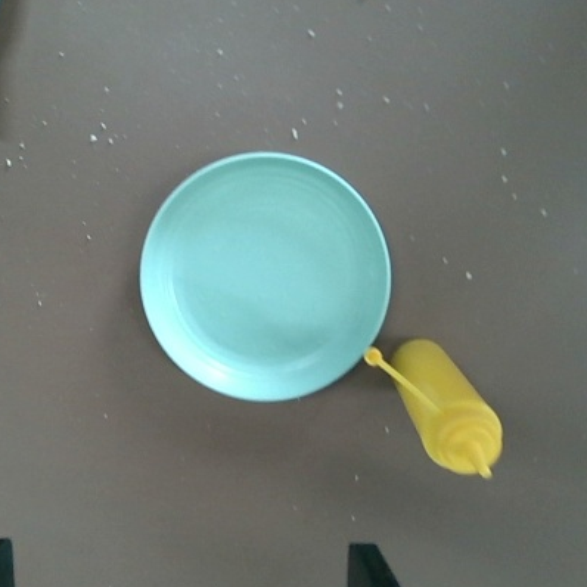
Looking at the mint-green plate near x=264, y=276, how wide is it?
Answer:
0.199 m
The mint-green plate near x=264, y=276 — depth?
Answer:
0.471 m
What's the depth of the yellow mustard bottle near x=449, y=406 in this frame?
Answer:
0.351 m
